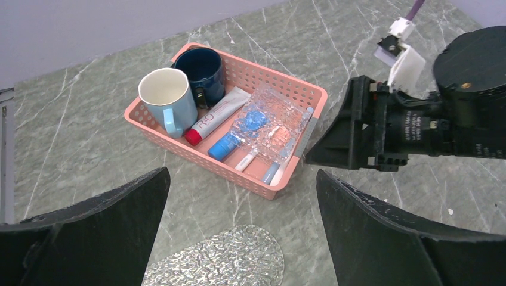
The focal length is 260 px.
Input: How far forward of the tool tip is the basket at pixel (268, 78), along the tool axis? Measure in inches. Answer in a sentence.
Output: Moving straight along its axis, the tool tip reaches the level of the basket at pixel (268, 78) after 13 in.
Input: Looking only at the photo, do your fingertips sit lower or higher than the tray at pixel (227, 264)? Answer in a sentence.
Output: In the photo, the fingertips appear higher than the tray at pixel (227, 264).
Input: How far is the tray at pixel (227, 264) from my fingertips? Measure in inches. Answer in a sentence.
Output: The distance separating the tray at pixel (227, 264) from the fingertips is 12 in.
